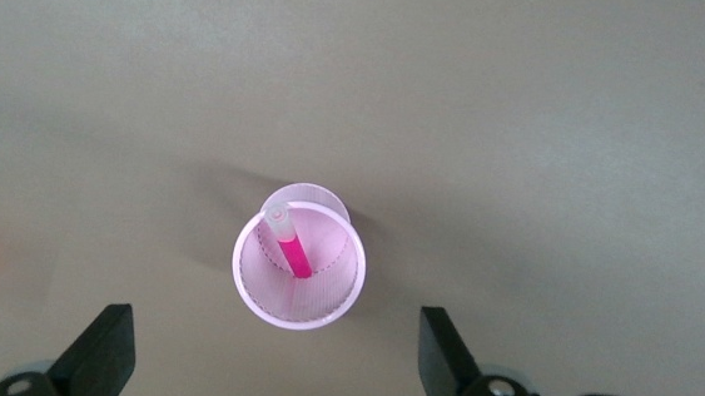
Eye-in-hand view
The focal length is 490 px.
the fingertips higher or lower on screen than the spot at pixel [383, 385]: higher
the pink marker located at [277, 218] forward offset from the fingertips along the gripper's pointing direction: 5.8in
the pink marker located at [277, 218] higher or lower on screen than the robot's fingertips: higher
